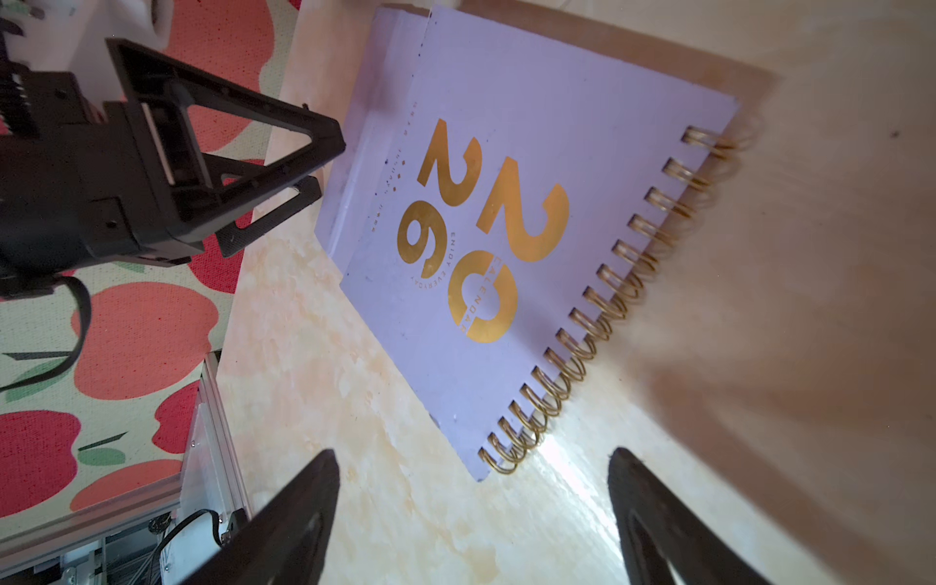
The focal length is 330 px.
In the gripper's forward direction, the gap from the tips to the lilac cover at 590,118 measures 0.062 m.
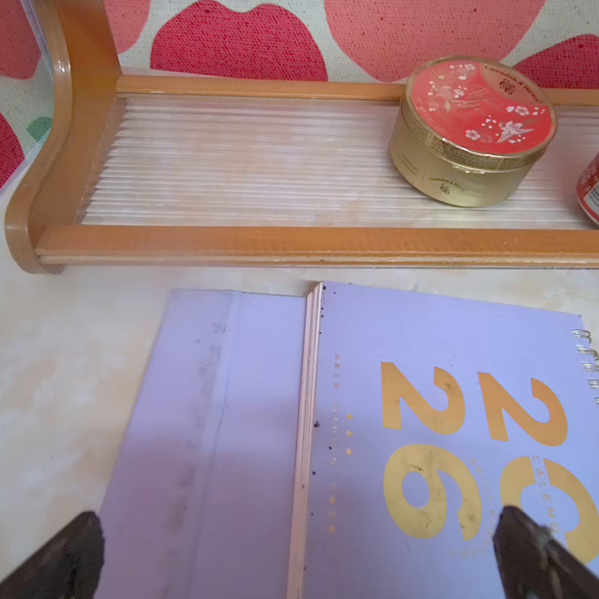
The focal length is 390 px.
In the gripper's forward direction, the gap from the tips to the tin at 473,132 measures 0.193 m.
